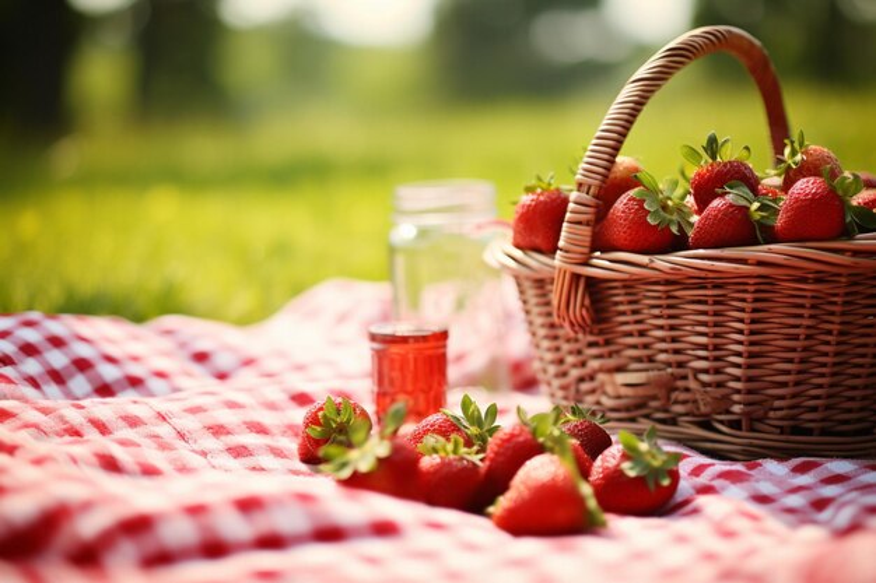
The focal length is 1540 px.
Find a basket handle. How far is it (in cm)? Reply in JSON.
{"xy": [617, 133], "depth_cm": 69.9}
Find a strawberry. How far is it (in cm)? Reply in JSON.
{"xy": [546, 499], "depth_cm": 59.5}
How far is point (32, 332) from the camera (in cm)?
83.1
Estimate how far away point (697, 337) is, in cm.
69.8
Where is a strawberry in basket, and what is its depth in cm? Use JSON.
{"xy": [645, 218], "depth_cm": 69.4}
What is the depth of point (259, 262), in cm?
116.0
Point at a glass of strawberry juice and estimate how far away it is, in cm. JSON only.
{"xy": [409, 368], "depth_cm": 77.5}
